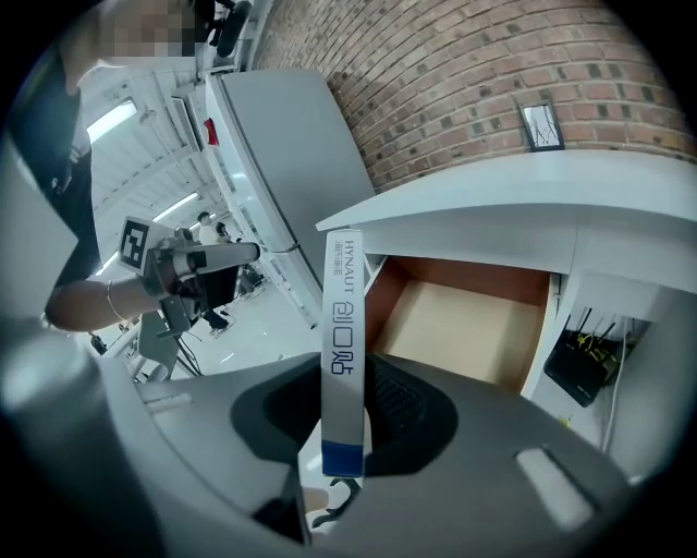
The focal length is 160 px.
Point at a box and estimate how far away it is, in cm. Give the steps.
Pixel: (342, 350)
Edges: (321, 353), (364, 353)
Apparent size = 364 - 321 = 43 px
Actual size ~ 2.4 cm
Distance = focal length * actual size / apparent size = 160 * 2.4 / 43 = 8.9 cm
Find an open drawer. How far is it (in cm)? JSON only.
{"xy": [467, 326], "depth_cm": 24.0}
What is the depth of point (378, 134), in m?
0.654
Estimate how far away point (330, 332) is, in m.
0.089
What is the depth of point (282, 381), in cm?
6.1
